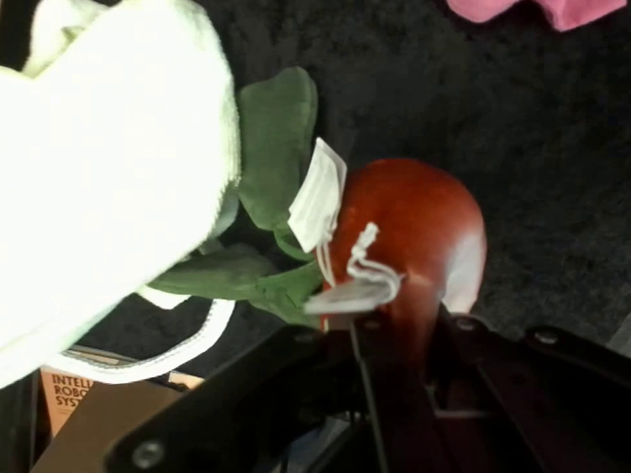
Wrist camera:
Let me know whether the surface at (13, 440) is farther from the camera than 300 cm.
No
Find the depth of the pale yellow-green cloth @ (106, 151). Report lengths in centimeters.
16.6
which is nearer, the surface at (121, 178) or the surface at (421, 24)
surface at (121, 178)
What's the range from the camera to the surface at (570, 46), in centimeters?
23.4
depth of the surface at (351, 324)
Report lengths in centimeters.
13.1
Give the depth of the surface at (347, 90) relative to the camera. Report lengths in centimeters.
25.4
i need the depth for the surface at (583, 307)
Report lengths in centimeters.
30.0
